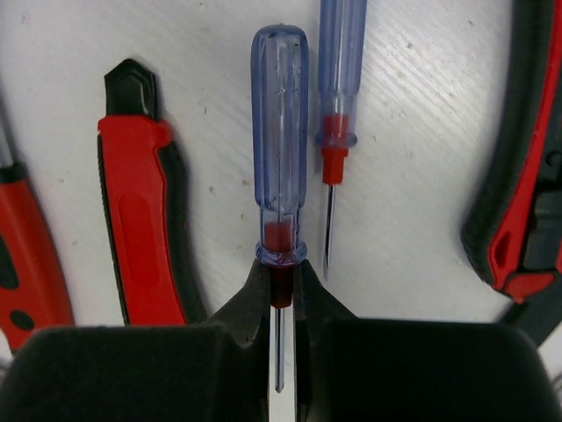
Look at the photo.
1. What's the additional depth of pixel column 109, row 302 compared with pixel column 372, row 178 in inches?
1.6 in
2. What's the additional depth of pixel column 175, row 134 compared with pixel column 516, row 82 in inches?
0.9 in
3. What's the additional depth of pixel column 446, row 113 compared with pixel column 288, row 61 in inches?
1.0 in
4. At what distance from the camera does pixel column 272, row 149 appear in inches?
4.4 in
